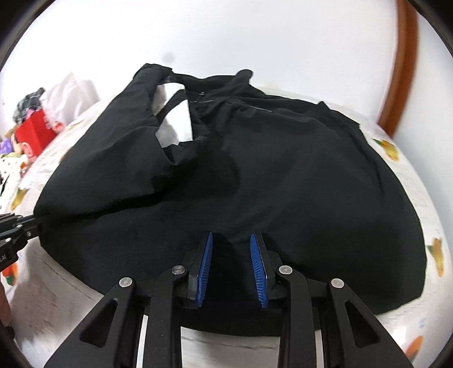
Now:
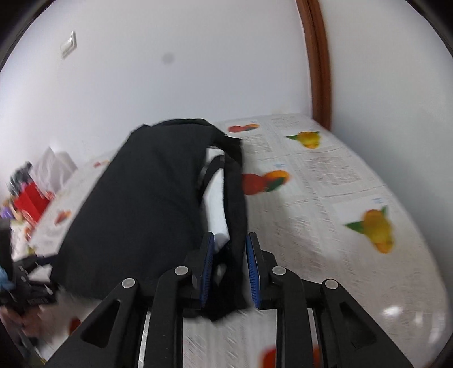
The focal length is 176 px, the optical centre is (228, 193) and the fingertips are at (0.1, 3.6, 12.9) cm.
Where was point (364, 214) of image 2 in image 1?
[433, 241]
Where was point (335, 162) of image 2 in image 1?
[412, 183]
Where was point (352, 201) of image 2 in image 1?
[426, 225]
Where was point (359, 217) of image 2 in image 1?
[431, 242]
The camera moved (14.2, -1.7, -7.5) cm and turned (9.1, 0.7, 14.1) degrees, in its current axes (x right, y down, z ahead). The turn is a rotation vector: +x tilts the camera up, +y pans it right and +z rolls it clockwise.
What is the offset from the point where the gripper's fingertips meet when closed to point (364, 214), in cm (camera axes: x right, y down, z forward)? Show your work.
Same point in image 1: (433, 241)
Lens distortion: too large to triangulate
Estimated depth ~ 18.3 cm
Right of the camera ~ 18.3 cm
Down from the camera ~ 2.9 cm
From the fingertips = (right, down, depth) - fingertips = (18.3, 2.9, 18.3) - (0.1, 3.6, 12.9) = (18.2, -0.7, 5.4) cm
If I closed now, would that point be between the fingertips? no
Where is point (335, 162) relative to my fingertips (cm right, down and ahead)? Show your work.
Same point in image 1: (412, 183)
Lens distortion: too large to triangulate
Estimated depth ~ 28.0 cm
Right of the camera ~ 20.1 cm
Down from the camera ~ -5.8 cm
From the fingertips = (right, down, depth) - fingertips = (20.1, -5.8, 28.0) - (0.1, 3.6, 12.9) = (20.0, -9.4, 15.1) cm
If I closed now, would that point be between the fingertips? no
